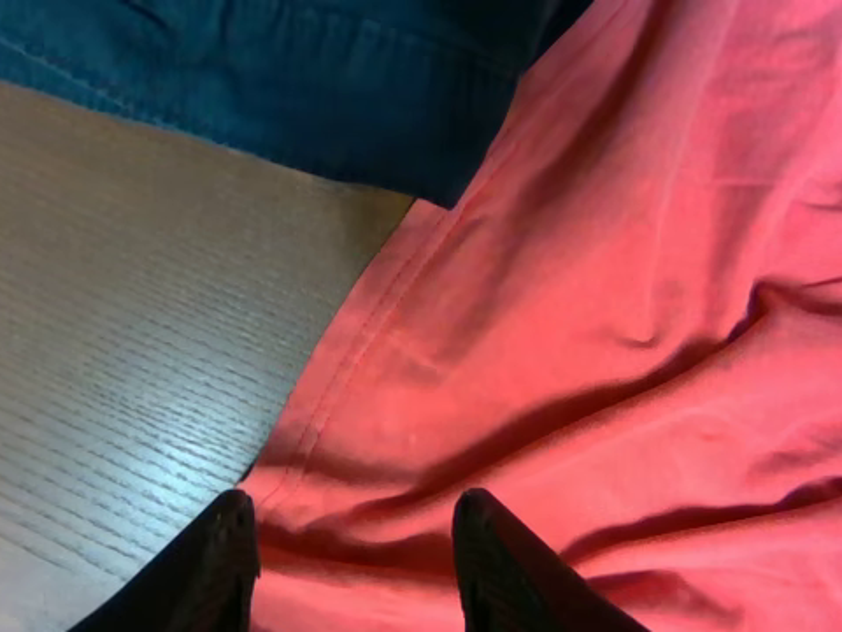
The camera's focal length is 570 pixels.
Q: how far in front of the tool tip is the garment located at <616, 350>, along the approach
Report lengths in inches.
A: 5.1in
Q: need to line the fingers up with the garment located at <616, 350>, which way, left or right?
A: right
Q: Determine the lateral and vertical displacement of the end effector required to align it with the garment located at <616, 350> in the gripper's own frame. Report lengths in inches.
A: right 4.2in; down 1.6in
